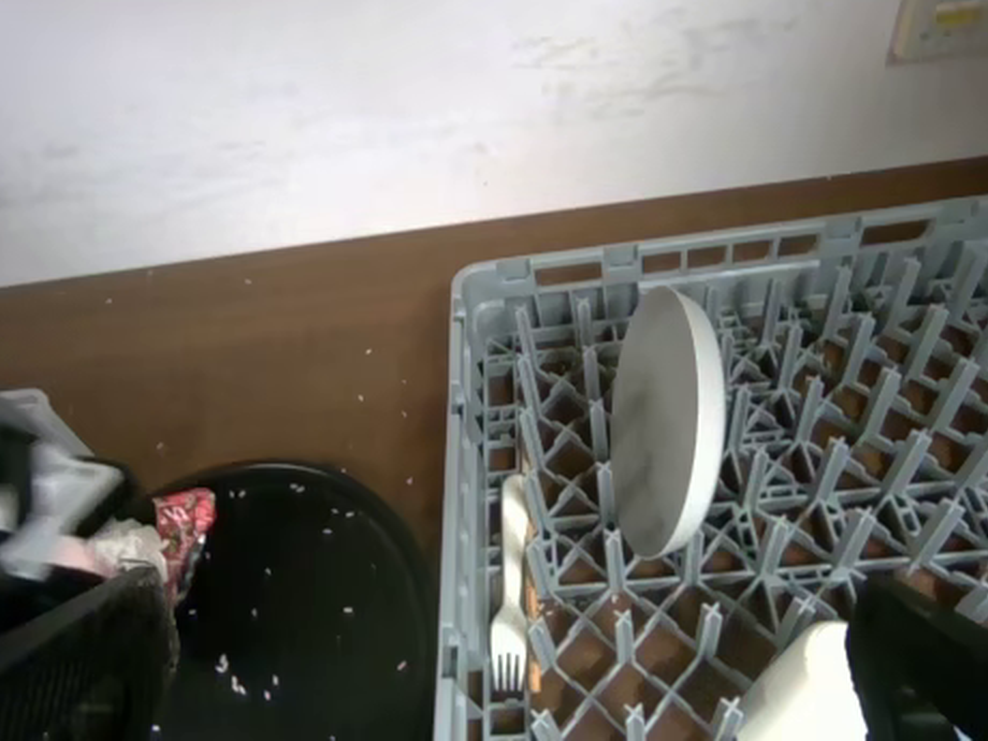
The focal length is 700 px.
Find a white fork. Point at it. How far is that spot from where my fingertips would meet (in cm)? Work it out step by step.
Where the fingertips would meet: pixel (498, 609), depth: about 9.5 cm
White fork: pixel (510, 621), depth: about 49.6 cm
Ahead = object depth - fingertip depth = 49.6 - 9.5 = 40.1 cm
Right of the fingertips: about 0.7 cm
Down from the fingertips: about 15.6 cm
Straight-line distance = sqrt(ahead^2 + right^2 + down^2) = sqrt(40.1^2 + 0.7^2 + 15.6^2) = 43.0 cm
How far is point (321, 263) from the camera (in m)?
0.83
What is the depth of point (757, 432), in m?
0.58
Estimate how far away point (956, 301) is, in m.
0.62
